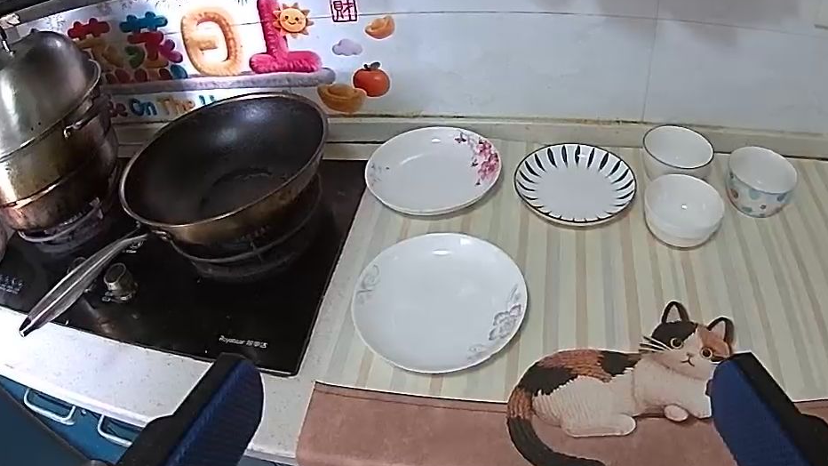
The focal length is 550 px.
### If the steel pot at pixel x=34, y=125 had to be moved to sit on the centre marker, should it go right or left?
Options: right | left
right

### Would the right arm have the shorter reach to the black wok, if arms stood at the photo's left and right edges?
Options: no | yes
no

